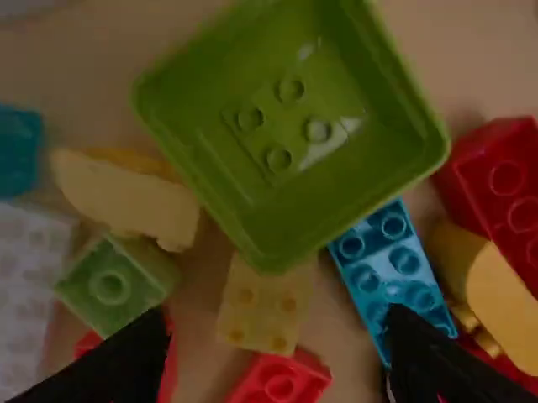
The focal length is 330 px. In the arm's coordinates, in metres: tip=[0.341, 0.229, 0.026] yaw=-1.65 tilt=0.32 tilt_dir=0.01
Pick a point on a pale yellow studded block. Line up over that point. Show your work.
Pale yellow studded block: pixel (268, 306)
Where the gripper would land: (279, 282)
Offset right in the image ≈ -0.004 m
Offset up in the image ≈ -0.009 m
Image right, in the arm's axes = (cos(yaw), sin(yaw)) = (cos(-1.65), sin(-1.65)) = (-0.079, -0.997)
Image up, in the arm's axes = (-sin(yaw), cos(yaw)) = (0.997, -0.079)
Move = offset right × image right + offset up × image up = -0.004 × (-0.079, -0.997) + (-0.009) × (0.997, -0.079) = (-0.009, 0.005) m
New position = tip + move = (0.341, 0.229) + (-0.009, 0.005) = (0.332, 0.234) m
Distance to move = √((-0.009)² + 0.005²) = 0.010 m
Lined up before moving (within 0.02 m)? 0.010 < 0.02, so yes
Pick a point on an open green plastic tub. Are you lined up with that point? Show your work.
Open green plastic tub: pixel (290, 134)
Where the gripper would land: (279, 282)
Offset right in the image ≈ 0.004 m
Offset up in the image ≈ 0.055 m
Image right, in the arm's axes = (cos(yaw), sin(yaw)) = (cos(-1.65), sin(-1.65)) = (-0.079, -0.997)
Image up, in the arm's axes = (-sin(yaw), cos(yaw)) = (0.997, -0.079)
Move = offset right × image right + offset up × image up = 0.004 × (-0.079, -0.997) + 0.055 × (0.997, -0.079) = (0.055, -0.008) m
New position = tip + move = (0.341, 0.229) + (0.055, -0.008) = (0.396, 0.221) m
Distance to move = √(0.055² + (-0.008)²) = 0.056 m
Lined up (within 0.02 m)? 0.056 ≥ 0.02, so no
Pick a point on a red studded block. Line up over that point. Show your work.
Red studded block: pixel (282, 378)
Where the gripper would land: (279, 282)
Offset right in the image ≈ 0.002 m
Offset up in the image ≈ -0.047 m
Image right, in the arm's axes = (cos(yaw), sin(yaw)) = (cos(-1.65), sin(-1.65)) = (-0.079, -0.997)
Image up, in the arm's axes = (-sin(yaw), cos(yaw)) = (0.997, -0.079)
Move = offset right × image right + offset up × image up = 0.002 × (-0.079, -0.997) + (-0.047) × (0.997, -0.079) = (-0.047, 0.002) m
New position = tip + move = (0.341, 0.229) + (-0.047, 0.002) = (0.294, 0.231) m
Distance to move = √((-0.047)² + 0.002²) = 0.047 m
Lined up before moving (within 0.02 m)? 0.047 ≥ 0.02, so no
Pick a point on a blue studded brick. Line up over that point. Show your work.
Blue studded brick: pixel (391, 269)
Where the gripper would land: (279, 282)
Offset right in the image ≈ 0.043 m
Offset up in the image ≈ 0.005 m
Image right, in the arm's axes = (cos(yaw), sin(yaw)) = (cos(-1.65), sin(-1.65)) = (-0.079, -0.997)
Image up, in the arm's axes = (-sin(yaw), cos(yaw)) = (0.997, -0.079)
Move = offset right × image right + offset up × image up = 0.043 × (-0.079, -0.997) + 0.005 × (0.997, -0.079) = (0.002, -0.043) m
New position = tip + move = (0.341, 0.229) + (0.002, -0.043) = (0.343, 0.186) m
Distance to move = √(0.002² + (-0.043)²) = 0.043 m
Lined up before moving (within 0.02 m)? 0.043 ≥ 0.02, so no
